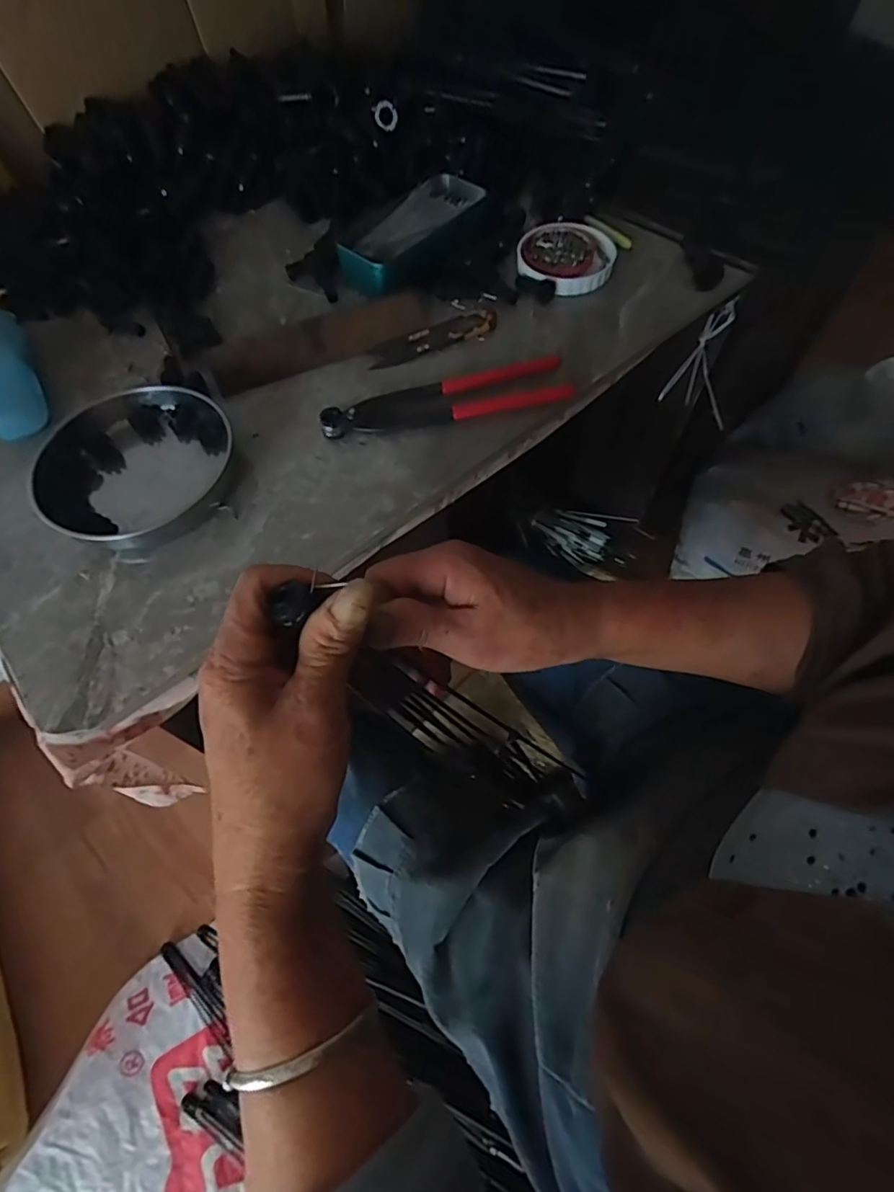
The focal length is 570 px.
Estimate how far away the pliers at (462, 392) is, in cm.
44.1
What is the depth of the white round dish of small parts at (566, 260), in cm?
52.2
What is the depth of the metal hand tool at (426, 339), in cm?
48.1
